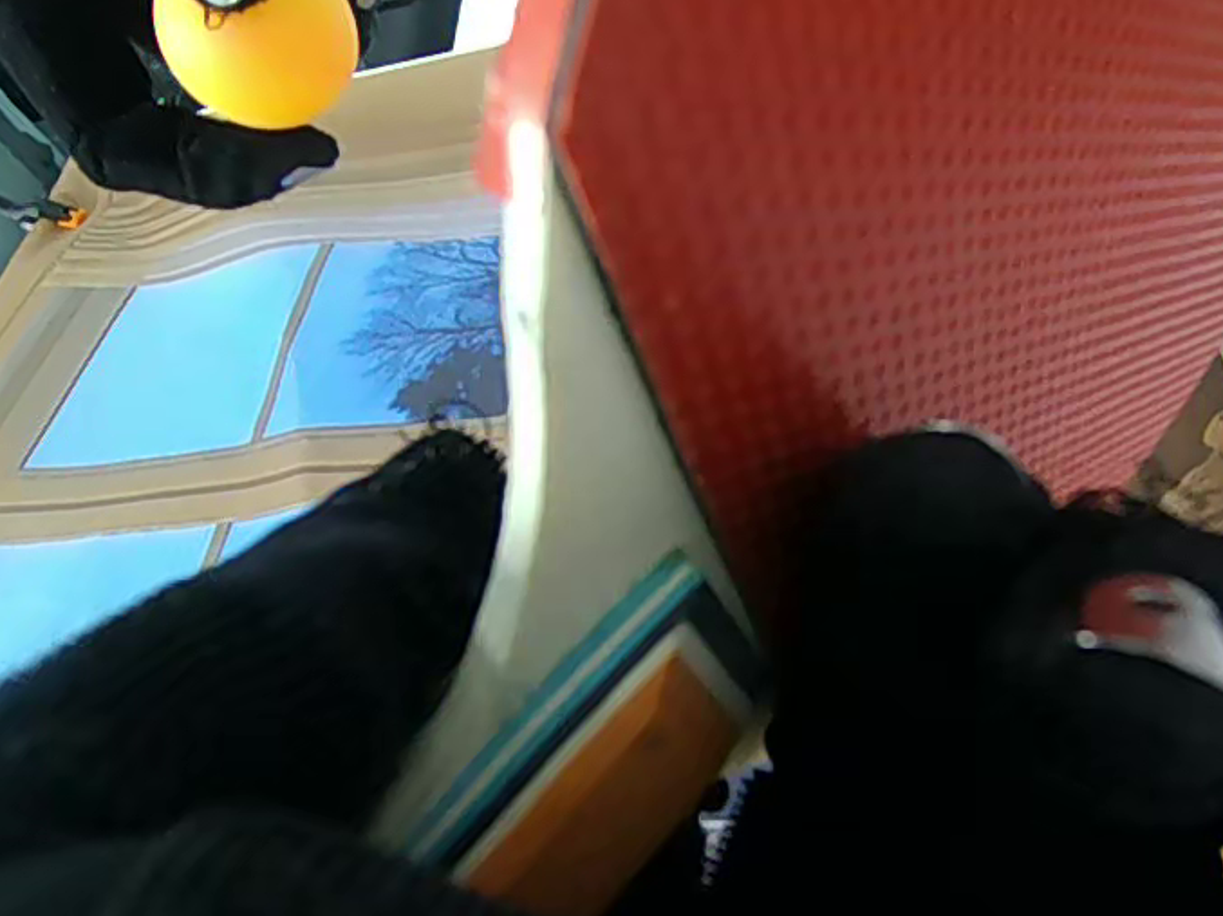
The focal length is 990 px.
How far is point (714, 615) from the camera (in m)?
0.085
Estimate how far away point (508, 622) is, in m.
0.072
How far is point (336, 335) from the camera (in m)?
0.787
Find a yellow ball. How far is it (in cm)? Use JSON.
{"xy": [266, 56], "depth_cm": 20.0}
